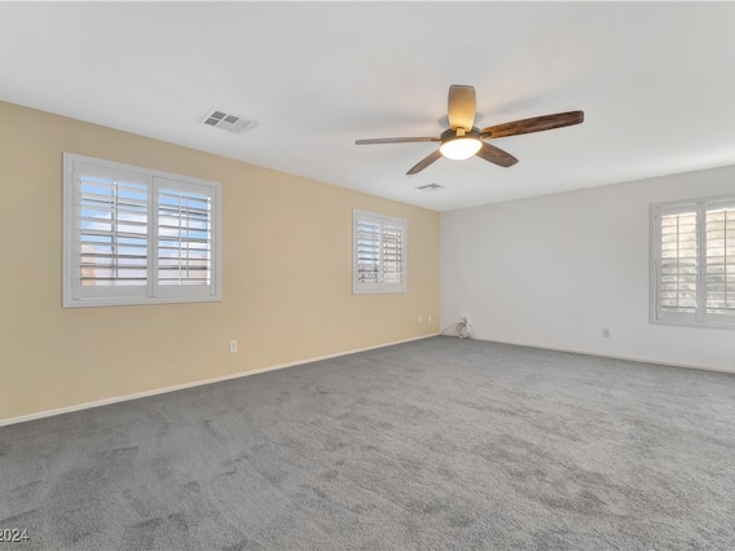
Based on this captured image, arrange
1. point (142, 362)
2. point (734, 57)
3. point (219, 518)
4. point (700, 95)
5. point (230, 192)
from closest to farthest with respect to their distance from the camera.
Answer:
point (219, 518)
point (734, 57)
point (700, 95)
point (142, 362)
point (230, 192)

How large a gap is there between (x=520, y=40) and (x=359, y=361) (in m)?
3.93

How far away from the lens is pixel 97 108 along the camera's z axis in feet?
9.22

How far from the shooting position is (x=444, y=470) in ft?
6.82

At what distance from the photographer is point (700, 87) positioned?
2427 mm

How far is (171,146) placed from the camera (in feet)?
11.7

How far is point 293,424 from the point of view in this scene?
2721 millimetres

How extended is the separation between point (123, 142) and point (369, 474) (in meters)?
3.59

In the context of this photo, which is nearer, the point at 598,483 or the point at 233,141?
the point at 598,483

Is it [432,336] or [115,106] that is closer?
[115,106]

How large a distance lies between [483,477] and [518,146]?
306cm

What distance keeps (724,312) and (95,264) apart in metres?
6.95

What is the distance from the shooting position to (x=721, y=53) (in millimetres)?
2062

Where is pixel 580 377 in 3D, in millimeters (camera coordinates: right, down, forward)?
(2511, 1200, 4007)

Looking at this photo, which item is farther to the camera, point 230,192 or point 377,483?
point 230,192

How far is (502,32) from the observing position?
190cm

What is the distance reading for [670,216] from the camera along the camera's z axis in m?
4.57

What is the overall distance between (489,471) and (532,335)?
430 cm

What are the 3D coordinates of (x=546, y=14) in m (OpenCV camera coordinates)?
(0.93, -1.36, 1.77)

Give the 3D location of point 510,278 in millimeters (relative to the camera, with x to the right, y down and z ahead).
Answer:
(2557, 62, 6085)

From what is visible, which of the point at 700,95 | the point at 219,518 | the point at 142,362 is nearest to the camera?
the point at 219,518

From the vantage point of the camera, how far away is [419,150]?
11.9 ft

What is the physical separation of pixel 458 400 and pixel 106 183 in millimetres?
3865
